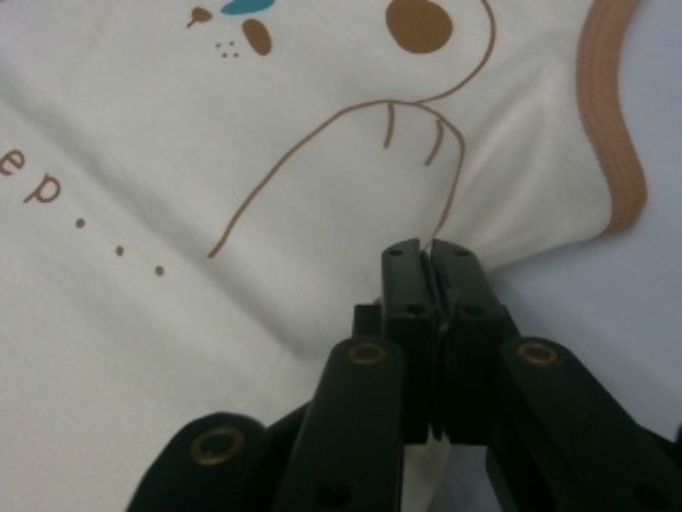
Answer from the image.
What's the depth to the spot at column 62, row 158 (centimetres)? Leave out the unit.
13.1
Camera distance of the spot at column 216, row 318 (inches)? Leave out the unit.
4.4
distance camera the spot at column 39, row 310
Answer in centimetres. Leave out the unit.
11.6
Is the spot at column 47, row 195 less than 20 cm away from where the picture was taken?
yep
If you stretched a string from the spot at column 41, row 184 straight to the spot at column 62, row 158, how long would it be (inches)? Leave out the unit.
0.3
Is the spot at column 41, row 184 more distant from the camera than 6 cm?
yep
